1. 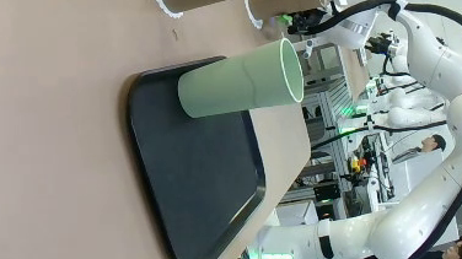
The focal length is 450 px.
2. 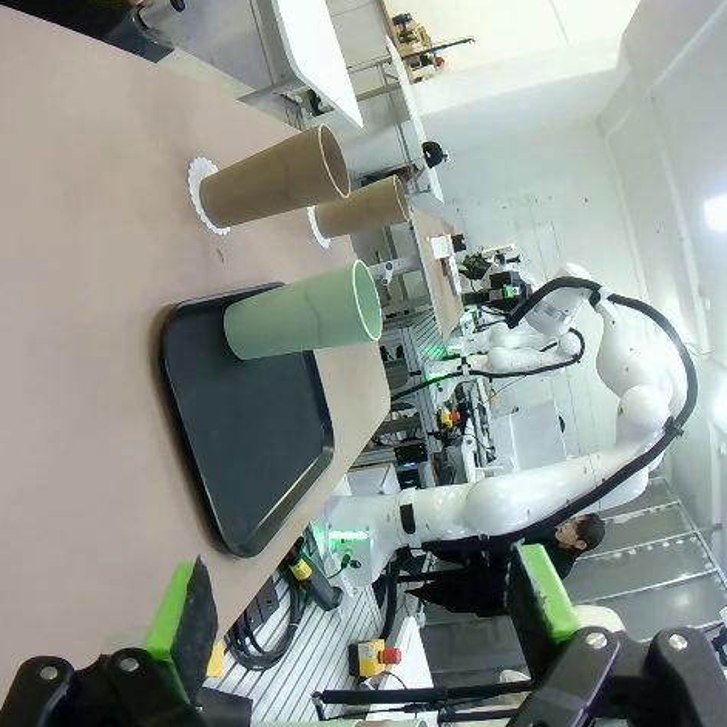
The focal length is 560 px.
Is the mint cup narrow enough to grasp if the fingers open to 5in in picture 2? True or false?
True

